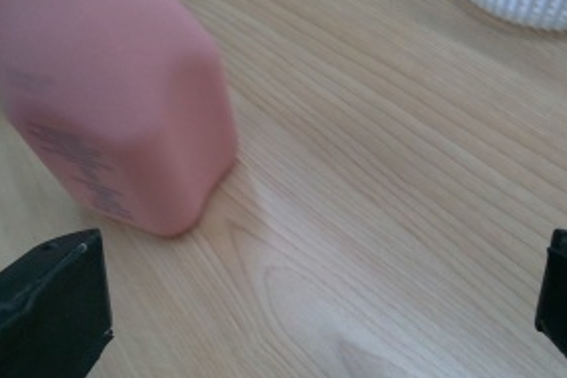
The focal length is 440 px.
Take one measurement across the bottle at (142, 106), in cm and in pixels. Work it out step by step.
Actual size ≈ 8.2 cm
Opposite edges: (3, 106), (228, 106)
Size in the image = 228 - 3 = 225 px
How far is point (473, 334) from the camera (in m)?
0.162
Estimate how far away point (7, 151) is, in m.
0.247
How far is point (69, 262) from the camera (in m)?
0.072
